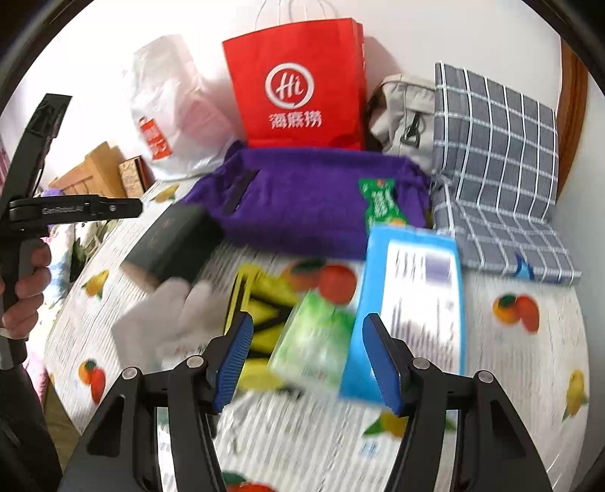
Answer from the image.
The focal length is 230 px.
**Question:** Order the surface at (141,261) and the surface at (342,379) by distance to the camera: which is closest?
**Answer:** The surface at (342,379)

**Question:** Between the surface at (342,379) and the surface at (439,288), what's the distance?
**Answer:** Approx. 10.2 centimeters

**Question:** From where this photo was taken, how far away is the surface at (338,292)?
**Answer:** Approx. 24.1 centimeters

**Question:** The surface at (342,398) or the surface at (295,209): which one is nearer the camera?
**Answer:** The surface at (342,398)

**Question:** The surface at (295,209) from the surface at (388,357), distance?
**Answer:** Approx. 27.6 centimeters

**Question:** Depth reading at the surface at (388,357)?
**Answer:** Approx. 7.6 centimeters

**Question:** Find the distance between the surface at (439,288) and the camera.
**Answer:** Approx. 16.2 centimeters

